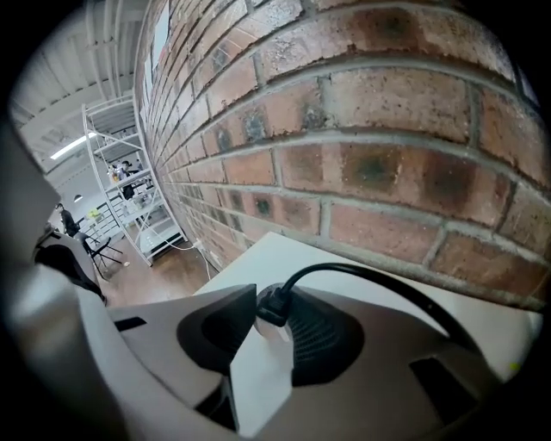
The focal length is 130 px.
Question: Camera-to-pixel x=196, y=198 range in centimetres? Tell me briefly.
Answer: Approximately 41.6 cm.

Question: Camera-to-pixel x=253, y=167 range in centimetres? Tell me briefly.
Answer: Approximately 17.6 cm.

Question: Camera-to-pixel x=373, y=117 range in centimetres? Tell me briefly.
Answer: Approximately 6.9 cm.

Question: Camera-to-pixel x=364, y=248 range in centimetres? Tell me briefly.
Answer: Approximately 12.7 cm.

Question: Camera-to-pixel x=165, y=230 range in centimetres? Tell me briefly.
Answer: Approximately 153.0 cm.

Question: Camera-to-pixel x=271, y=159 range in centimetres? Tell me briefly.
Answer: Approximately 15.0 cm.

